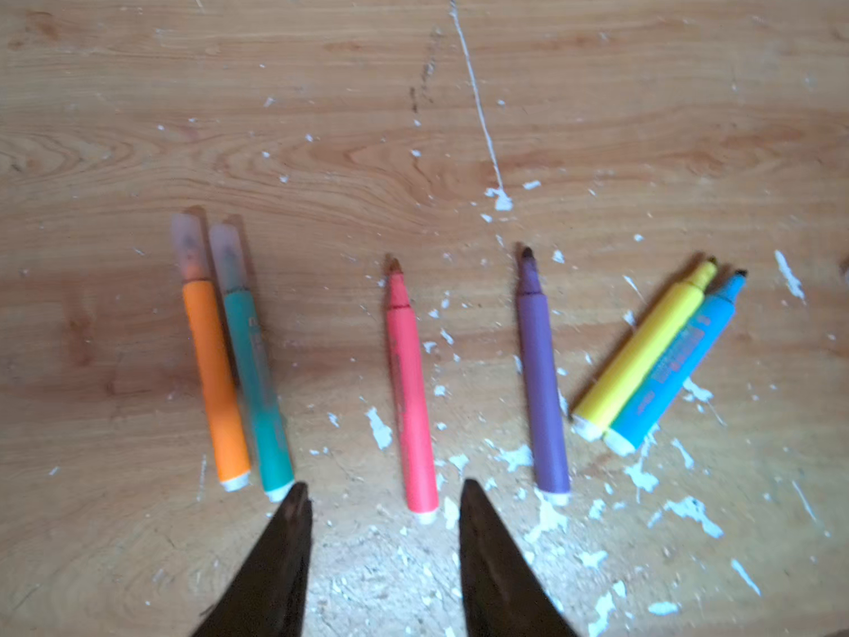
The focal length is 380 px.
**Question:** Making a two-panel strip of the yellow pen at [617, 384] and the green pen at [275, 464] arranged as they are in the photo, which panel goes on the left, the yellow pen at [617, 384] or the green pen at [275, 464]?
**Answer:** The green pen

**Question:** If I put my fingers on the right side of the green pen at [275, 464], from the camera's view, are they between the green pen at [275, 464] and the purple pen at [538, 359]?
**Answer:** Yes

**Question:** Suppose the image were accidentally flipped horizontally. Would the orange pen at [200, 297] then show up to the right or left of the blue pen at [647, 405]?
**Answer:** Right

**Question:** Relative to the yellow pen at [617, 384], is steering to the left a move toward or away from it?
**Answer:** Away from

